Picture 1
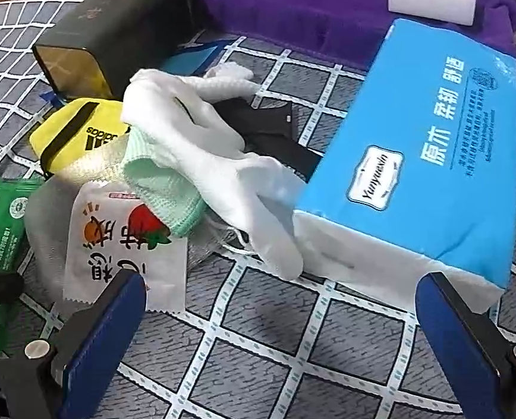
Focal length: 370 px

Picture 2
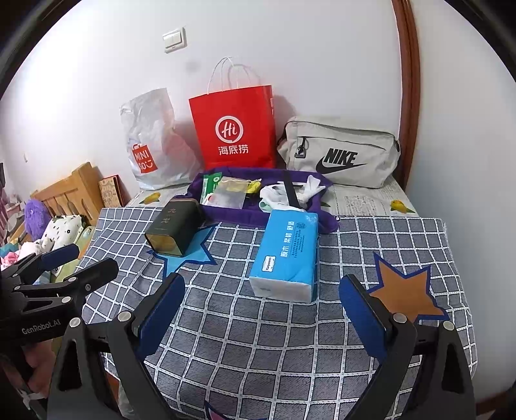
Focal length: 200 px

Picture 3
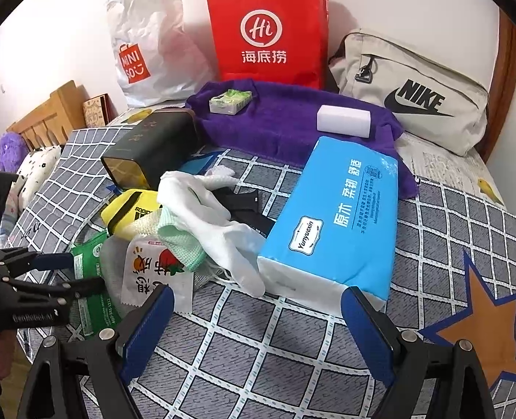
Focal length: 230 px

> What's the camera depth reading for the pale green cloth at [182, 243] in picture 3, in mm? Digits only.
162
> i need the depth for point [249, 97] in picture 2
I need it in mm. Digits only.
461
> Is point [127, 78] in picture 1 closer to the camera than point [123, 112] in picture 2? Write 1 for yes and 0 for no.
1
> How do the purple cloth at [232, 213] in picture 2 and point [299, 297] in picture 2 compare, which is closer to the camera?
point [299, 297] in picture 2
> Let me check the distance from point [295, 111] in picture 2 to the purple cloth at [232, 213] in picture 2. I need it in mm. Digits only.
422
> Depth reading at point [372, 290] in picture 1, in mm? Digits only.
156
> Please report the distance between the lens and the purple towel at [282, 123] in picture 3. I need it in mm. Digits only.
348
